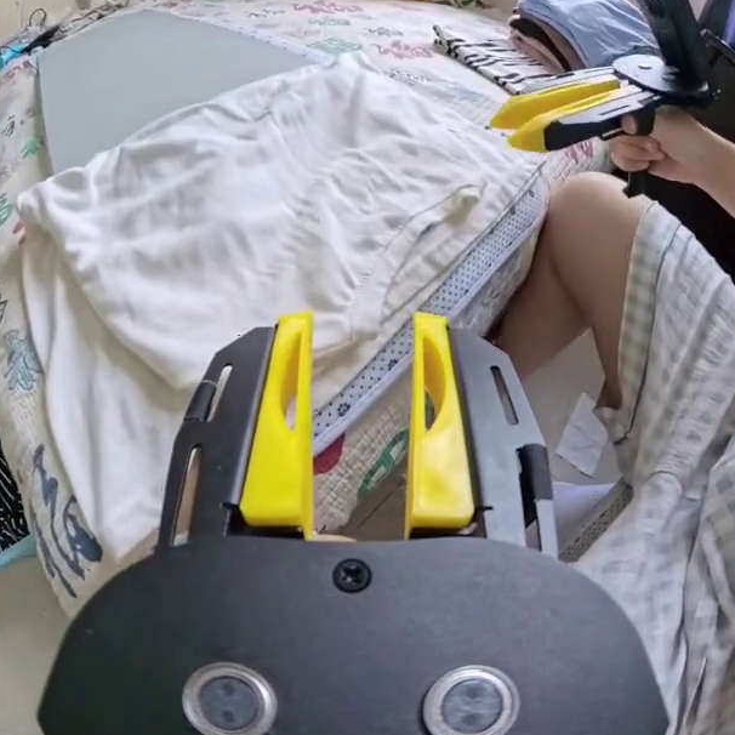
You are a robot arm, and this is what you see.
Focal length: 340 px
3D distance between the point at 522,194 and the point at 393,198 ... 23 centimeters
direct distance the point at 80,214–the point at 244,258 ... 24 centimeters
nearest pick (the point at 393,198, the point at 178,245) ... the point at 178,245
the point at 522,194 depth from viewpoint ... 45 centimeters
farther from lens, the point at 87,372 or the point at 476,294 ... the point at 476,294
the point at 80,214 depth from viewpoint ... 29 centimeters
